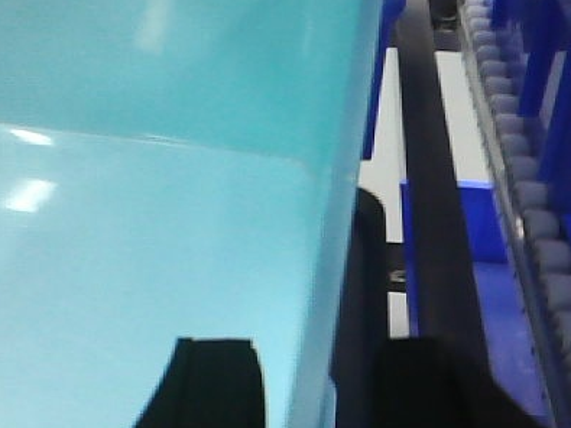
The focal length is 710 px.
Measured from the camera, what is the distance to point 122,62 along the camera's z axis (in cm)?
23.4

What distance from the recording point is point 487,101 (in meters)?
0.689

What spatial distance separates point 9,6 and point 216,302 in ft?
0.391

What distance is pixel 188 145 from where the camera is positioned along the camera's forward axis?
0.235 metres

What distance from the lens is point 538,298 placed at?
0.490 metres

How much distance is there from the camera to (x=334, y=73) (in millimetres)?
228

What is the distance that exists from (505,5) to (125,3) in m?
0.605

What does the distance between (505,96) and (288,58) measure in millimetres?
498

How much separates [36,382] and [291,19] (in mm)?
137

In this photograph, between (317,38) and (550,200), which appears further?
(550,200)

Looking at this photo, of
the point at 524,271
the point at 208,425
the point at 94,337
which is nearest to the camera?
the point at 208,425

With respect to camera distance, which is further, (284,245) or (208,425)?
(284,245)

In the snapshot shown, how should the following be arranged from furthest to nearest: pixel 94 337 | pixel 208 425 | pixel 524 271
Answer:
pixel 524 271 > pixel 94 337 > pixel 208 425

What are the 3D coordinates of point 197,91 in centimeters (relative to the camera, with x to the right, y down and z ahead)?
(-2.9, -4.0, 23.2)

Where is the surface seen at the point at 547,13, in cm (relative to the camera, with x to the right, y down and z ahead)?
(20.3, -15.6, 54.4)

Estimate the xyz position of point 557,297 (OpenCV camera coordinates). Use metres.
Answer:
(0.183, 0.056, 0.477)

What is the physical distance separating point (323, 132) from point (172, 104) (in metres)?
0.050

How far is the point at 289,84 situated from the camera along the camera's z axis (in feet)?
0.768

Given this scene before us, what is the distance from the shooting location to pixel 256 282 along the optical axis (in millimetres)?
222

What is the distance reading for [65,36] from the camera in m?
0.236

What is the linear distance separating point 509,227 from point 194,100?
0.395 metres

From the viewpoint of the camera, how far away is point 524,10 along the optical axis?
655mm

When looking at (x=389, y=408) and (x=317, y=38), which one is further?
(x=317, y=38)
